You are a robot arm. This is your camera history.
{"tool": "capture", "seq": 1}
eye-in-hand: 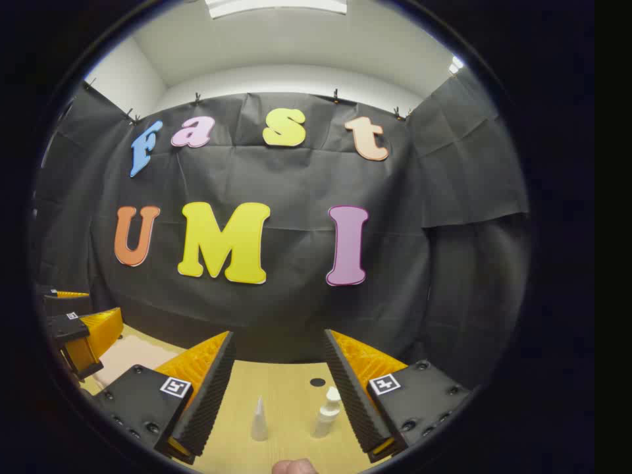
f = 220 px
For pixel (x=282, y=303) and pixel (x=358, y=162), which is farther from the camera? pixel (x=358, y=162)
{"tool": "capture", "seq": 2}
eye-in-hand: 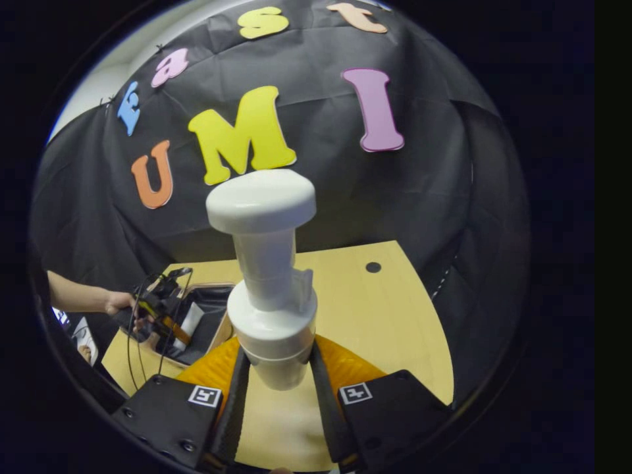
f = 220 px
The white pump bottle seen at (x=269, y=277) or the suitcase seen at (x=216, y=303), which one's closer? the white pump bottle
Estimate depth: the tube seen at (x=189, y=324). 491 millimeters
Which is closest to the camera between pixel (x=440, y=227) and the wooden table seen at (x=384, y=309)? the wooden table seen at (x=384, y=309)
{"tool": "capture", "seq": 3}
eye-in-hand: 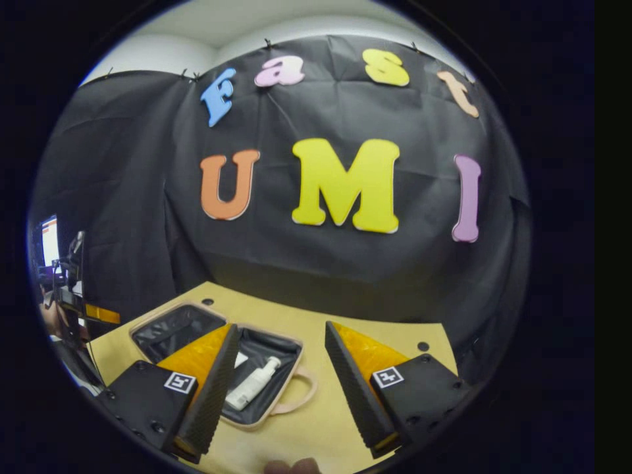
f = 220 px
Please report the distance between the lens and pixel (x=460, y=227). 597 millimeters
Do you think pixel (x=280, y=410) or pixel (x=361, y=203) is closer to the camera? pixel (x=280, y=410)
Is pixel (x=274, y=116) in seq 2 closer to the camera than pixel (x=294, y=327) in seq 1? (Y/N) Y
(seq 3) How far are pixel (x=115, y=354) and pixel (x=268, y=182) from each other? 855 millimeters
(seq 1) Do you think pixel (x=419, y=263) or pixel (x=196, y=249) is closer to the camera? pixel (x=196, y=249)
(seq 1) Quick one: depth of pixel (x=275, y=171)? 809 millimeters
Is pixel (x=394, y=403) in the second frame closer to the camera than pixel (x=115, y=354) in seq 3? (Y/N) Y
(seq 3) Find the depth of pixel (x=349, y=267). 744 millimeters
